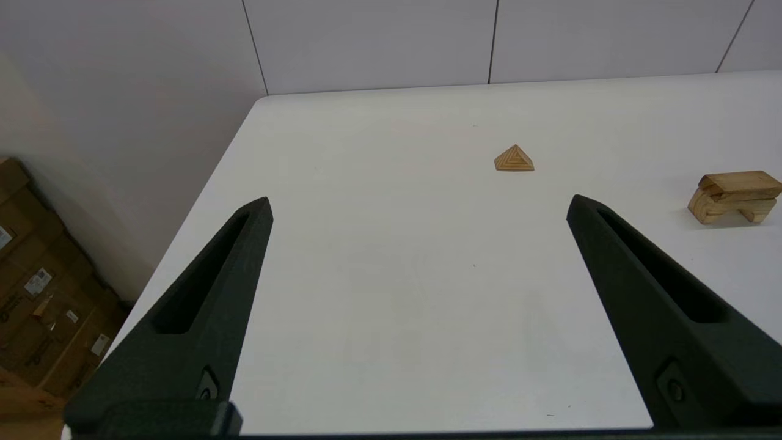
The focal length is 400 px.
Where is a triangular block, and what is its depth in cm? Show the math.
Pixel: (511, 161)
Endpoints: (496, 157), (528, 157)
Size in pixels = 528 - 496 = 32 px
Actual size ~ 3.9 cm
Depth = focal length * actual size / size in pixels = 400 * 3.9 / 32 = 48.8 cm
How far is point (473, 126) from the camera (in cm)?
58.9
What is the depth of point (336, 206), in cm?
45.8
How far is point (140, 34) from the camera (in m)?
0.636
